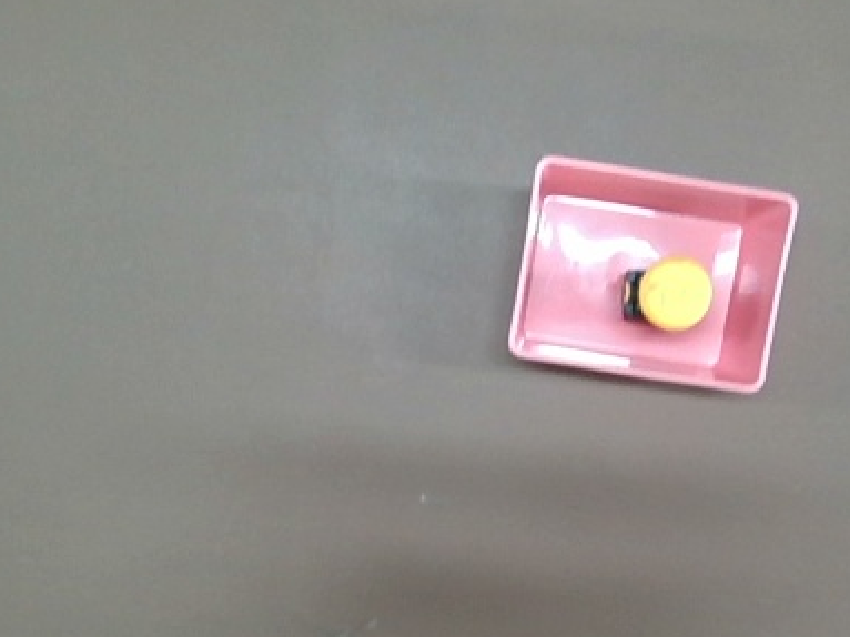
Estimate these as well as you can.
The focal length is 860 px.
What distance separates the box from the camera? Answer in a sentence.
I'd estimate 54 cm.
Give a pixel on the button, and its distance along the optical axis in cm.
(671, 294), 45 cm
